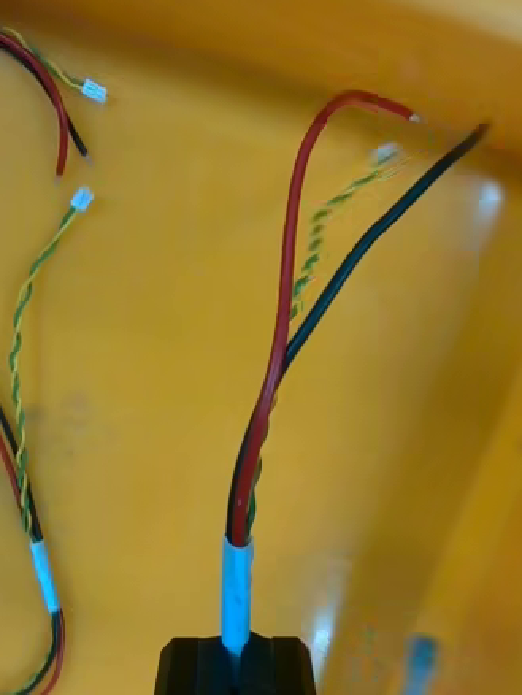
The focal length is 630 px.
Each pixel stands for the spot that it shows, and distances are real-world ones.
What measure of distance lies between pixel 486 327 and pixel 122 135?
116mm

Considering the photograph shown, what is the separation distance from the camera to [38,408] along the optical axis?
0.588ft

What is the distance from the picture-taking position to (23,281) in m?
0.170

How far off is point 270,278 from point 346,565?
0.096 m

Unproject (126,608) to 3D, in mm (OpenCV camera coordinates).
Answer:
(-43, 84, 198)

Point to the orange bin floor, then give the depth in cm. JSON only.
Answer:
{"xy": [172, 367], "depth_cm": 18.0}

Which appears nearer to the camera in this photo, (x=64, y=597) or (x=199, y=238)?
(x=199, y=238)

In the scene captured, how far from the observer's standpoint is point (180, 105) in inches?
6.42

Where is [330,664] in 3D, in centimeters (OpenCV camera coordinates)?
(2.4, 10.7, 21.1)

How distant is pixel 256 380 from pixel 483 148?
3.53 inches

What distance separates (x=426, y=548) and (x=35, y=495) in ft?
0.407

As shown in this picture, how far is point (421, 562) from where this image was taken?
0.205 metres

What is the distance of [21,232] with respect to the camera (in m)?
0.167

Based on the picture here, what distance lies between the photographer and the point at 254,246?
0.174 metres

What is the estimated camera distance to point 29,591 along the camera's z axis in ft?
0.634

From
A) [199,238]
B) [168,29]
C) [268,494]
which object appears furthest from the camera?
[268,494]

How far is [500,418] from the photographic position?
19.3 cm
